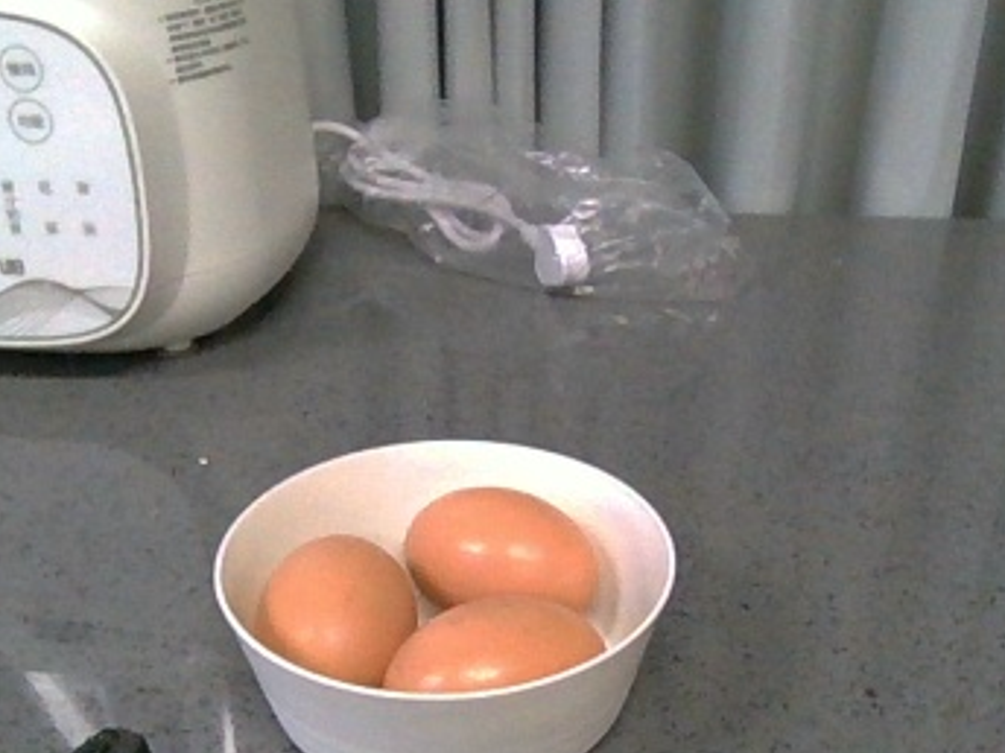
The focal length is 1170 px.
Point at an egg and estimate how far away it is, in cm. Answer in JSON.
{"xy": [501, 640], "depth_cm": 27.7}
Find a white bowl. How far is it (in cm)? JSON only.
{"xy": [392, 742], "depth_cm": 26.7}
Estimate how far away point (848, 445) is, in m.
0.454
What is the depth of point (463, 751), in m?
0.270
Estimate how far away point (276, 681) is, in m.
0.273
